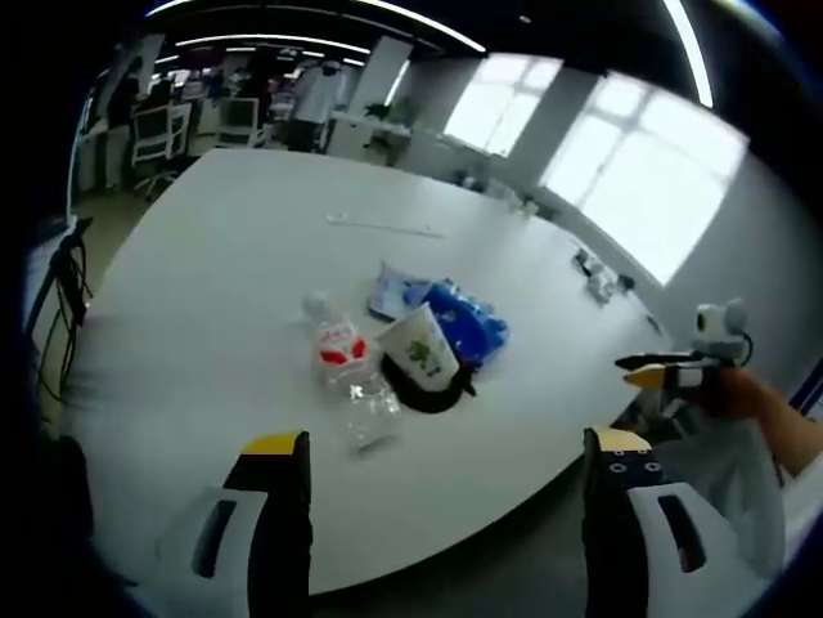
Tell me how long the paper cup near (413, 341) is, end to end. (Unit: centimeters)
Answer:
I make the paper cup near (413, 341) about 8.8 cm.
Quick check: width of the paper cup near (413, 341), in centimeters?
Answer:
roughly 5.6 cm
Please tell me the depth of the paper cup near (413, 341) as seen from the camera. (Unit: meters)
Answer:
Roughly 0.275 m from the viewpoint.
